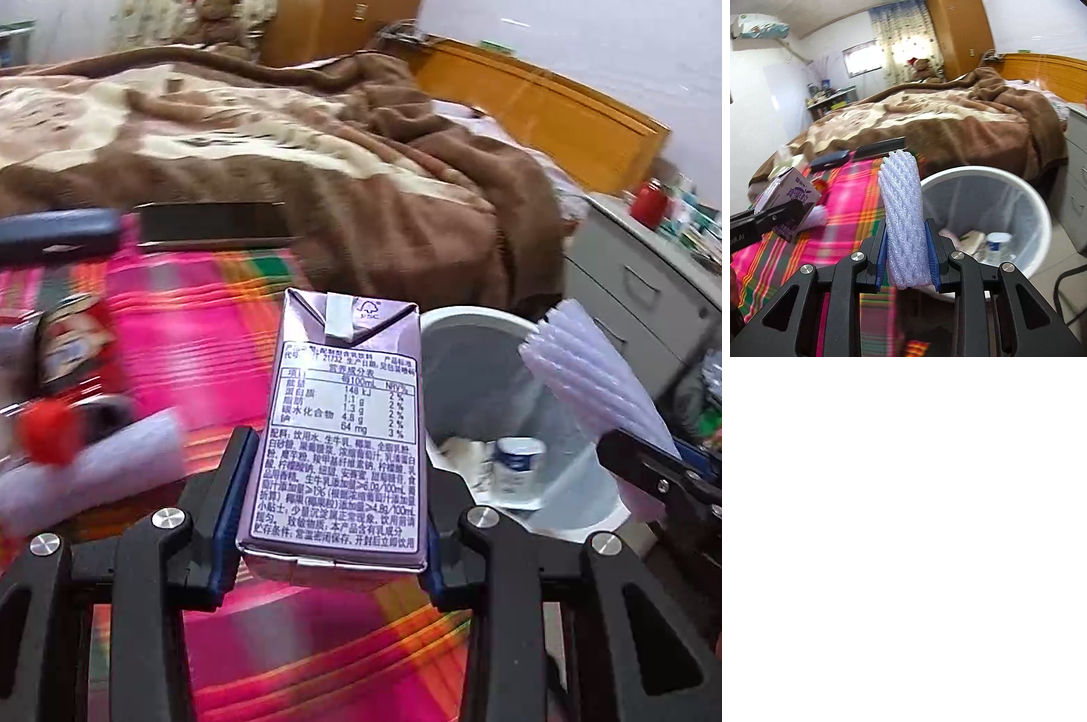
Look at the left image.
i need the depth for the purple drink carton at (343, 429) 9.2 cm
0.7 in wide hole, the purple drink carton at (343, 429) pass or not No
